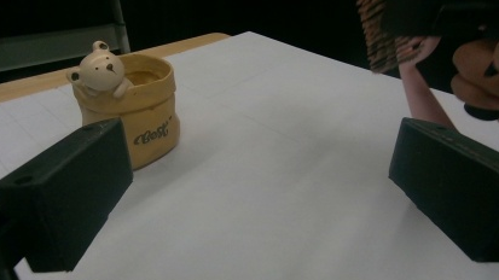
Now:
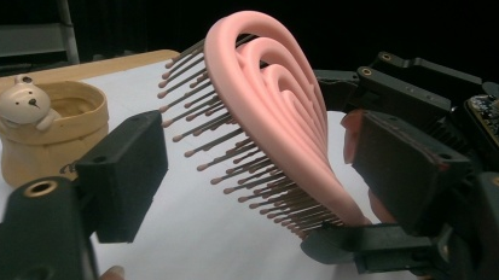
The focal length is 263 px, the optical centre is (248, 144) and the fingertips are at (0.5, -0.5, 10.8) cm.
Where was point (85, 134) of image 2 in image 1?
[154, 104]
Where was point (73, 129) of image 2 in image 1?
[144, 98]
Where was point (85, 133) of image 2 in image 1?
[155, 102]
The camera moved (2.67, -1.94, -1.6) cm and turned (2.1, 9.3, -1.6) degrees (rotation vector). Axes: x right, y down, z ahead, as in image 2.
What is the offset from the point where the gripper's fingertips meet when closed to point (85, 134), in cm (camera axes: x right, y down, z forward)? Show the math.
Match in image 1: (154, 104)
Lens distortion: small
Without the rotation = (154, 104) rotated by (-2.1, -9.3, 1.6) degrees = (104, 108)
Shift in y = 108 - 134 = -26 px
Pixels from centre = 108 - 144 = -36 px
Depth = (focal length · move down - pixels from centre · move ahead) / shift = (263 · (-1.94) - (-36) · (-1.6)) / (-26) = (-510.22 - 57.6) / (-26) = -567.82 / (-26) = 21.8 cm
Right of the camera = (x - centre x) · depth / focal length = (85 - 248) · 21.8 / 263 = -13.5 cm
Down from the camera = (y - centre y) · depth / focal length = (134 - 144) · 21.8 / 263 = -0.8 cm
From the fingertips = (right, down, depth) - fingertips = (-13.5, -0.8, 21.8) - (0.5, -0.5, 10.8) = (-14.0, -0.3, 11.0) cm
Between the fingers? no
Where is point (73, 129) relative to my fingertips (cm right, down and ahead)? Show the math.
Match in image 1: (144, 98)
Lens distortion: small
Without the rotation = (144, 98) rotated by (-2.1, -9.3, 1.6) degrees = (93, 101)
Shift in y = 101 - 129 = -28 px
Pixels from centre = 101 - 144 = -43 px
Depth = (focal length · move down - pixels from centre · move ahead) / shift = (263 · (-1.94) - (-43) · (-1.6)) / (-28) = (-510.22 - 68.8) / (-28) = -579.02 / (-28) = 20.7 cm
Right of the camera = (x - centre x) · depth / focal length = (73 - 248) · 20.7 / 263 = -13.8 cm
Down from the camera = (y - centre y) · depth / focal length = (129 - 144) · 20.7 / 263 = -1.2 cm
From the fingertips = (right, down, depth) - fingertips = (-13.8, -1.2, 20.7) - (0.5, -0.5, 10.8) = (-14.3, -0.7, 9.9) cm
Between the fingers? no
